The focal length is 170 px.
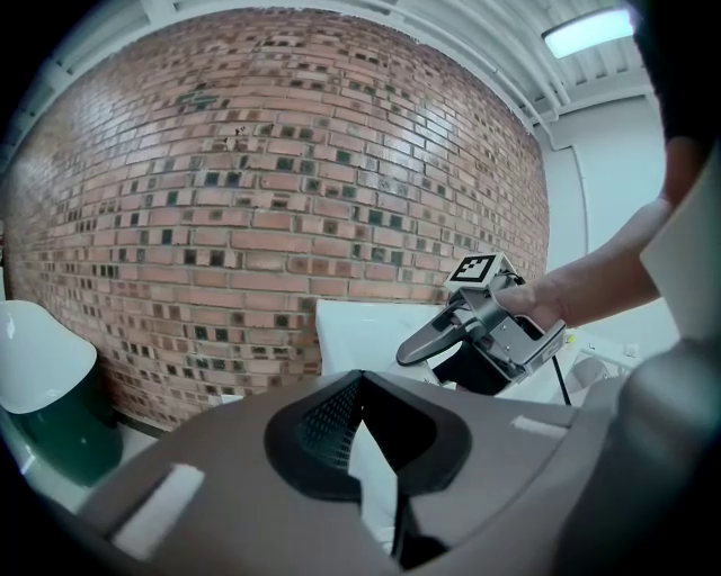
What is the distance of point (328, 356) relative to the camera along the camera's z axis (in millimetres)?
294

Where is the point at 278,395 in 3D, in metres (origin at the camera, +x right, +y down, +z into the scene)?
(-0.036, 0.049, 0.065)

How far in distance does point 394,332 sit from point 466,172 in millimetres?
792

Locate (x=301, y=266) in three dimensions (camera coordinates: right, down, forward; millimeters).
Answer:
(-175, -63, 494)

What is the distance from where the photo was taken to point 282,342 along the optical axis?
0.51m

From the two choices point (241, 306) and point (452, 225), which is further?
point (452, 225)

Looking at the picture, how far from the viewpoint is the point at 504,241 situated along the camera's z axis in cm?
77.5

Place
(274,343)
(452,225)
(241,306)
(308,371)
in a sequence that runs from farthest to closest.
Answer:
(452,225), (308,371), (274,343), (241,306)

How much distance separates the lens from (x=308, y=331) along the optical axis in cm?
53.3

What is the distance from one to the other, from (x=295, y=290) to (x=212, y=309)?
10.94 inches

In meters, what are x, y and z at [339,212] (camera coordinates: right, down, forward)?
(-0.062, -0.234, 0.499)

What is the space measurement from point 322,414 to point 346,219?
0.52 meters

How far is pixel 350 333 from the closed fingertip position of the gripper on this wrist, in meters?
0.31

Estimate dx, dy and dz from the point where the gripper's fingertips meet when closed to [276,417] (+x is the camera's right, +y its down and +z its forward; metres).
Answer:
(-0.037, -0.007, -0.062)

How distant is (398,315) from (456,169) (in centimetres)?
69.4

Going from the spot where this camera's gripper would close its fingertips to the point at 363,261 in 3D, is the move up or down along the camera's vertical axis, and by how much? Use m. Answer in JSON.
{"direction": "up", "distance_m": 0.137}

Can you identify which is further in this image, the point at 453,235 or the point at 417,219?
the point at 453,235

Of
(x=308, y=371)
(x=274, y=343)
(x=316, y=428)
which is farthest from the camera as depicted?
(x=308, y=371)

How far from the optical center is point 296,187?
0.45 metres

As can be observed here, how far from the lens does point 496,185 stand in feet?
2.30

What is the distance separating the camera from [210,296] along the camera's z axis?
0.42m

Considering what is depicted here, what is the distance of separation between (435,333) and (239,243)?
532 mm

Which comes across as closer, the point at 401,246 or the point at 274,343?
the point at 274,343

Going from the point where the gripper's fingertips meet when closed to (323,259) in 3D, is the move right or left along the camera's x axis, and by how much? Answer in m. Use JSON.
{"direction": "left", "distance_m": 0.117}

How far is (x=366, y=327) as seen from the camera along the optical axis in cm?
46.5

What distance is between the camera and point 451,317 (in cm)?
18.2

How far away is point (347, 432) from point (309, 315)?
0.47m
